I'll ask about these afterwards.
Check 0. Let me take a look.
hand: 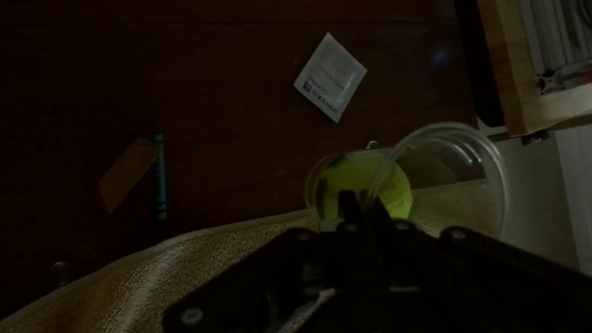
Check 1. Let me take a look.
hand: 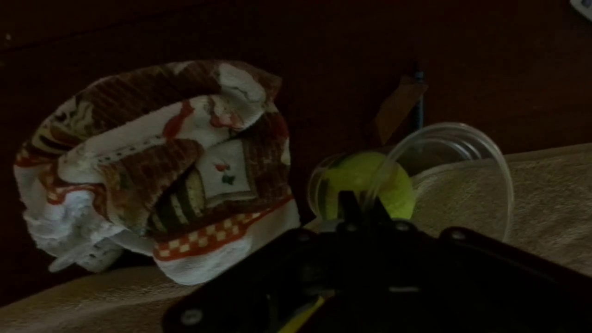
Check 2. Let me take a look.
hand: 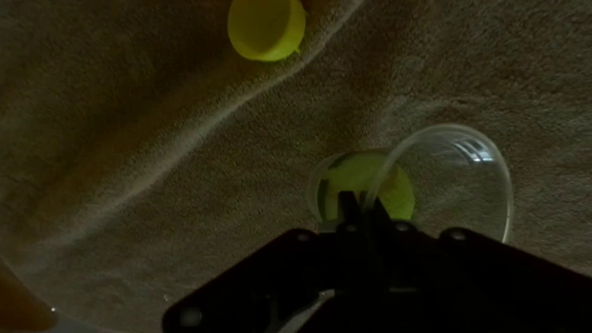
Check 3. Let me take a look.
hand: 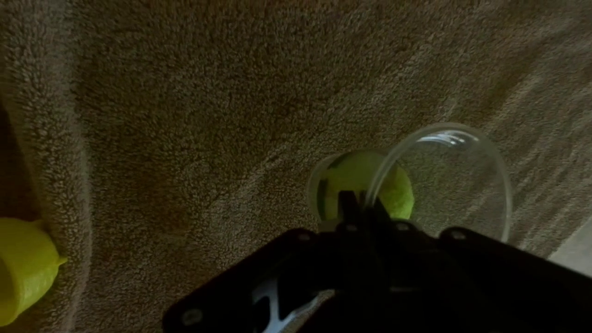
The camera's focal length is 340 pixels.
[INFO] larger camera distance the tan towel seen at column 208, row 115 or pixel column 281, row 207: pixel column 281, row 207
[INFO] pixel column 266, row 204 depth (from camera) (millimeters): 282
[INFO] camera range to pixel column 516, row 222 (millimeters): 427
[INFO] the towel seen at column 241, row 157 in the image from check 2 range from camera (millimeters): 360
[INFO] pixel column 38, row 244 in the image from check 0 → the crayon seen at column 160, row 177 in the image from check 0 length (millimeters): 99
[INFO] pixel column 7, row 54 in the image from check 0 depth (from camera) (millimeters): 258
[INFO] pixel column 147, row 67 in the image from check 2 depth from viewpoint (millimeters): 318
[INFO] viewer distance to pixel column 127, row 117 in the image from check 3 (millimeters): 220
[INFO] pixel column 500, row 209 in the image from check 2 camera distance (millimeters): 333
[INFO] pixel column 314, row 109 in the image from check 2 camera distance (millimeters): 322
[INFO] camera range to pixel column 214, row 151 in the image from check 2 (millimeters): 361
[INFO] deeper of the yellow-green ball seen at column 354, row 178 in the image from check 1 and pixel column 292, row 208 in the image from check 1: pixel column 292, row 208 in the image from check 1
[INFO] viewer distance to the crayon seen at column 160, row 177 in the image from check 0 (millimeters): 292
